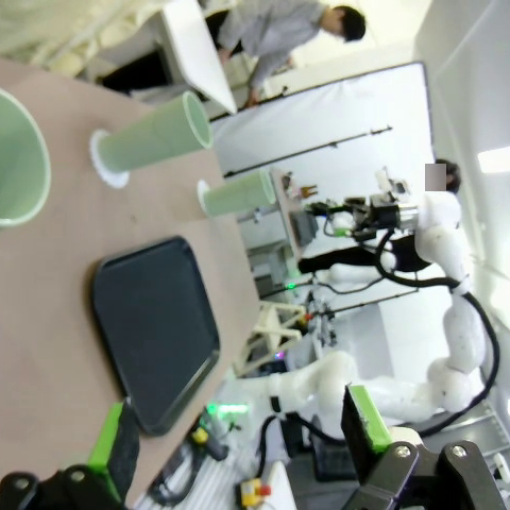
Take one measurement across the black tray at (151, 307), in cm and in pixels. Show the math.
Physical size ≈ 26.1 cm
Opposite edges: (133, 251), (184, 407)
Size in pixels = √((184 − 133)² + (407 − 251)²) = 164 px
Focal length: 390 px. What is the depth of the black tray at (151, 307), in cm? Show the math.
Depth = focal length × physical size / size in pixels = 390 × 26.1 / 164 = 62.1 cm
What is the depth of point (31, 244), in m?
0.40
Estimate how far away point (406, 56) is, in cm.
323.5
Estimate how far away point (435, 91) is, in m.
3.18
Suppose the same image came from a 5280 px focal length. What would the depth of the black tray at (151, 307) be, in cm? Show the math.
Depth = focal length × physical size / size in pixels = 5280 × 26.1 / 164 = 840.3 cm
